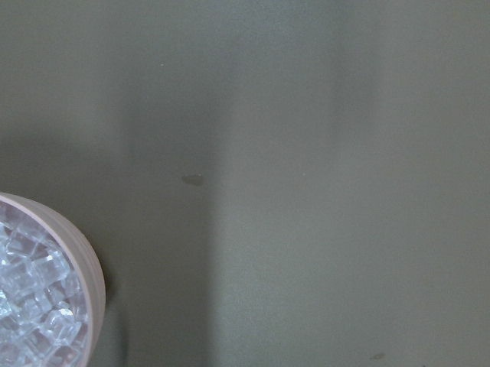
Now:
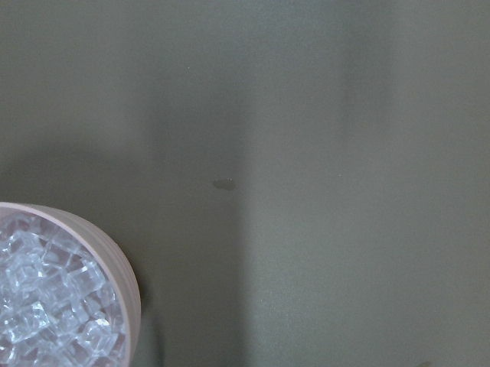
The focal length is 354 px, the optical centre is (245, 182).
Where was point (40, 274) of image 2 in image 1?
[3, 262]
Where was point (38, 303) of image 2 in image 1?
[1, 291]
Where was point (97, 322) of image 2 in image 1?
[60, 311]
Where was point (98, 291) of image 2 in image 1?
[62, 281]
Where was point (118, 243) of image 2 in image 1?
[85, 235]
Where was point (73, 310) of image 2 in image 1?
[36, 299]
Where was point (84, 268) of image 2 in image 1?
[49, 257]
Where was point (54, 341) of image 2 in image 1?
[16, 330]
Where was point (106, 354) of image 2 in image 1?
[69, 343]
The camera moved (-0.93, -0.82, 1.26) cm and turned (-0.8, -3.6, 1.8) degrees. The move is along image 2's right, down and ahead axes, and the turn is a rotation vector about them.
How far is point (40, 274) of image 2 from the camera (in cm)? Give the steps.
In image 1: (3, 262)
Lens distortion: small
Without the rotation = (3, 262) rotated by (0.8, 3.6, -1.8) degrees = (37, 261)
Disparity in y = 261 - 274 = -13 px
Pixels from centre = 261 - 182 = 79 px
Depth = (focal length * move down - pixels from centre * move ahead) / disparity = (354 * (-0.82) - 79 * 1.26) / (-13) = (-290.28 - 99.54) / (-13) = -389.82 / (-13) = 30.0 cm
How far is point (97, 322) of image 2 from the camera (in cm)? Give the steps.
In image 1: (60, 311)
Lens distortion: small
Without the rotation = (60, 311) rotated by (0.8, 3.6, -1.8) degrees = (92, 307)
Disparity in y = 307 - 322 = -15 px
Pixels from centre = 307 - 182 = 125 px
Depth = (focal length * move down - pixels from centre * move ahead) / disparity = (354 * (-0.82) - 125 * 1.26) / (-15) = (-290.28 - 157.5) / (-15) = -447.78 / (-15) = 29.9 cm
